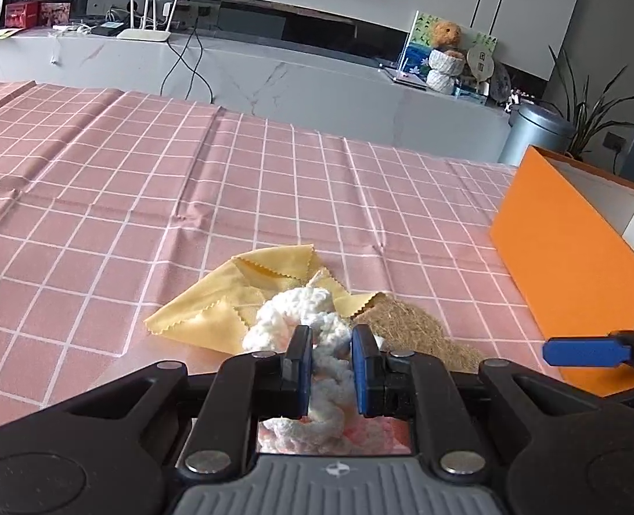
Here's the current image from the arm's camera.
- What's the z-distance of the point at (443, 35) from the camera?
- The point at (443, 35) sits about 154.5 cm away.
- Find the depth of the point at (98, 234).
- Estimated at 33.0 cm.
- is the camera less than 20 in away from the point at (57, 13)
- no
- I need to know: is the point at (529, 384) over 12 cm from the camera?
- no
